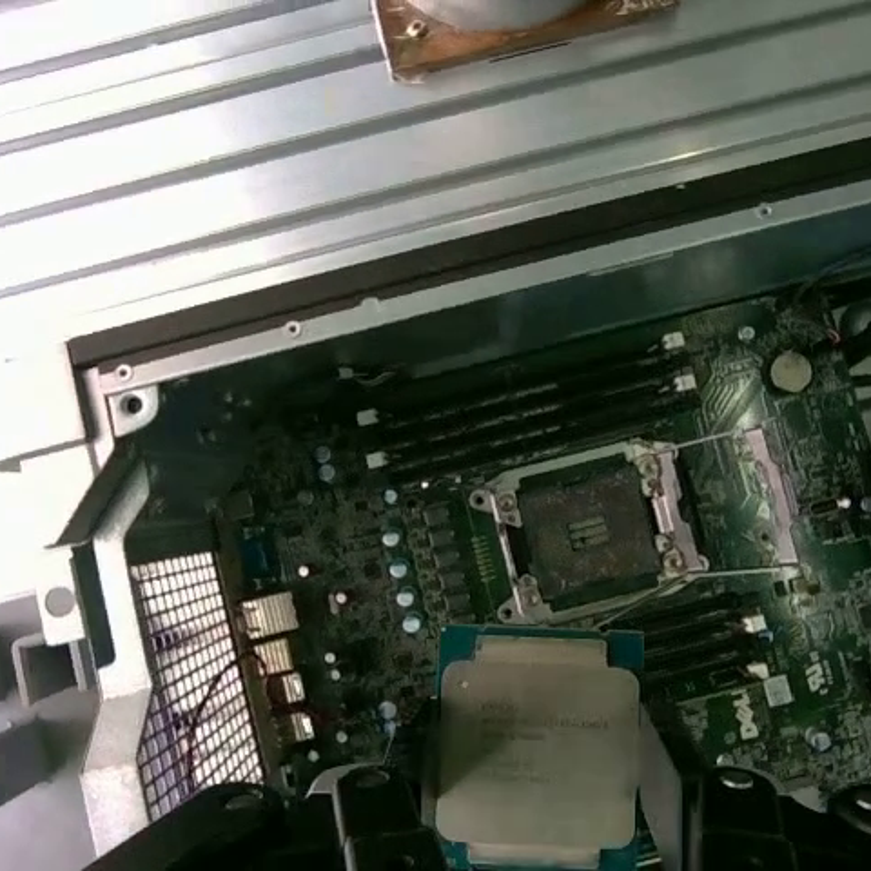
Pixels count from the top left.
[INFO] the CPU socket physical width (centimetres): 8.4
